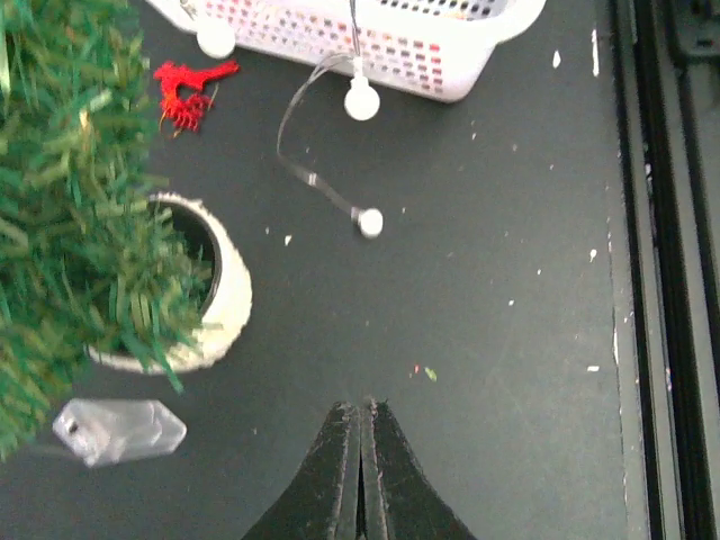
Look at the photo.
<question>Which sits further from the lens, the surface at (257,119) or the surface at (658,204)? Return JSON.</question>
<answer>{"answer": "surface at (257,119)"}</answer>
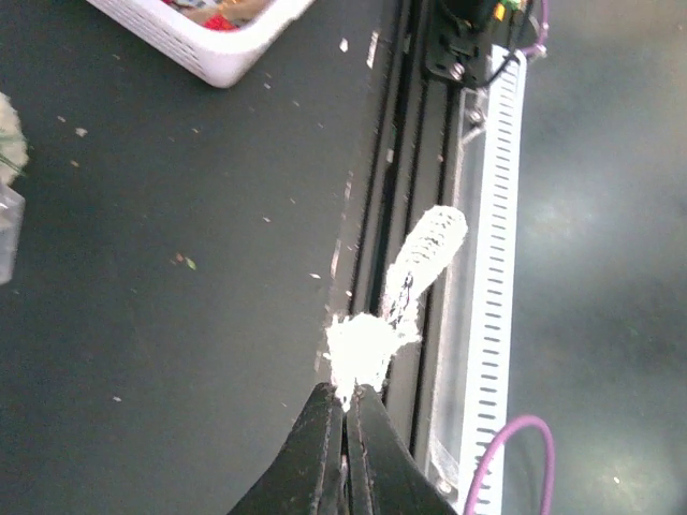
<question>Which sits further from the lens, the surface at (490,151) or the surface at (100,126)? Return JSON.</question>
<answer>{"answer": "surface at (490,151)"}</answer>
